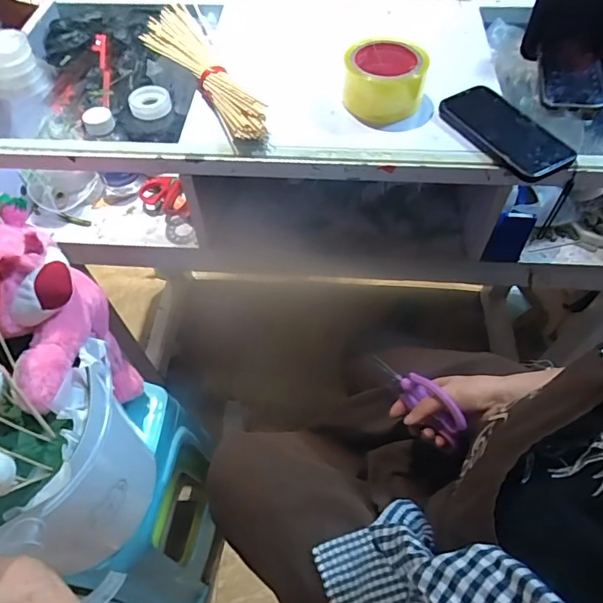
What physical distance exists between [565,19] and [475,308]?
0.87 m

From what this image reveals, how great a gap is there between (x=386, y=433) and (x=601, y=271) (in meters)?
0.39

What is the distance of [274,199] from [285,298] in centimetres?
63.6

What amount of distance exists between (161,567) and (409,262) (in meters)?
0.63

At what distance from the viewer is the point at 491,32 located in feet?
2.37

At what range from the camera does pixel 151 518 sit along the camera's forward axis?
0.70 meters

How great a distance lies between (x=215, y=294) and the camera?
131.8 centimetres

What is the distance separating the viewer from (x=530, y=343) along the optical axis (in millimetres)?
1327

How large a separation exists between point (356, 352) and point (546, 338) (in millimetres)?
518

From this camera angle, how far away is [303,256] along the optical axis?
0.71 meters

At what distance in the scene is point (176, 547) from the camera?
100.6cm

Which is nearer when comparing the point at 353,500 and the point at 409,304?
the point at 353,500

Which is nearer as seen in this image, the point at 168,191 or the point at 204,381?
the point at 168,191

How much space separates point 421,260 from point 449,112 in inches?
8.20

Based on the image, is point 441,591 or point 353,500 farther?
point 353,500

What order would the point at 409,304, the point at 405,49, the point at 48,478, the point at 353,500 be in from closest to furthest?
the point at 48,478
the point at 353,500
the point at 405,49
the point at 409,304

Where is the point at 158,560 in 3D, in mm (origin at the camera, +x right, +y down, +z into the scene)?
(-226, 409, 759)

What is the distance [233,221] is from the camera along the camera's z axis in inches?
27.61

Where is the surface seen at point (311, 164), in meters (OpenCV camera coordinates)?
(0.011, -0.160, 0.558)

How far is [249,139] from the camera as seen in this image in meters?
0.55

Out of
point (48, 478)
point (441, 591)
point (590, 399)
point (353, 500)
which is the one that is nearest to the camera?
point (441, 591)

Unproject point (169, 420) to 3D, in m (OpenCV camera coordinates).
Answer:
(-0.209, 0.188, 0.763)

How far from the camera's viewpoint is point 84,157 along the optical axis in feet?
1.88
